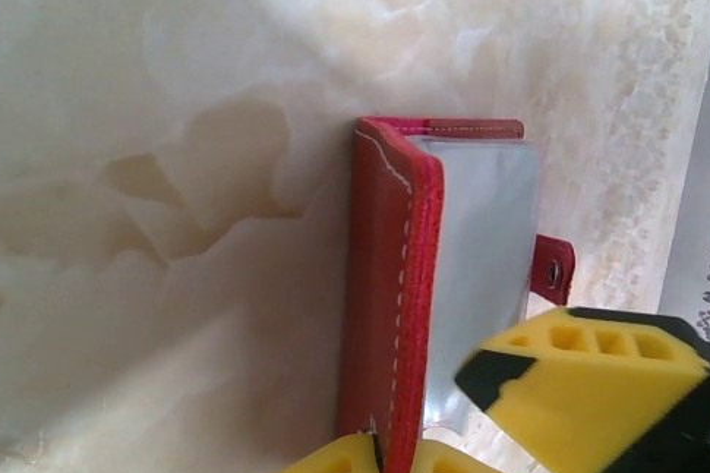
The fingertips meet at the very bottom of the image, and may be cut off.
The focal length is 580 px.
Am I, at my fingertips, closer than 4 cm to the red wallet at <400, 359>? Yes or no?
yes
